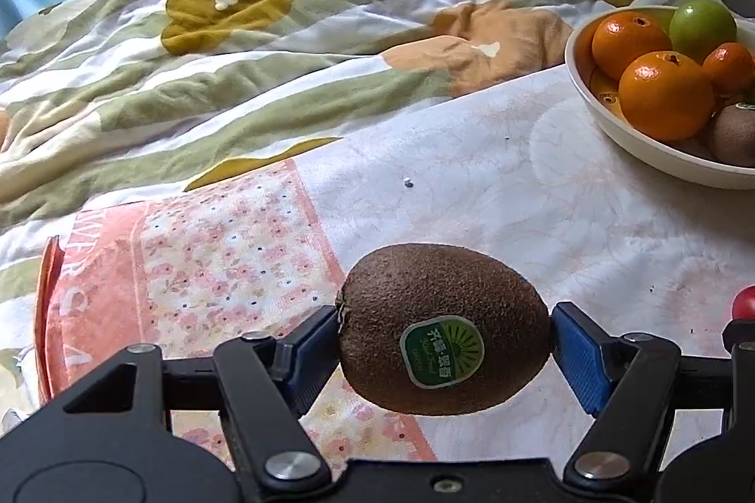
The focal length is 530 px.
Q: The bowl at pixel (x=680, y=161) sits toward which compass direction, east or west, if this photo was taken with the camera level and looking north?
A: east
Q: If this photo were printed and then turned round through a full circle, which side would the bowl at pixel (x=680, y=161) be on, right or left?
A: right
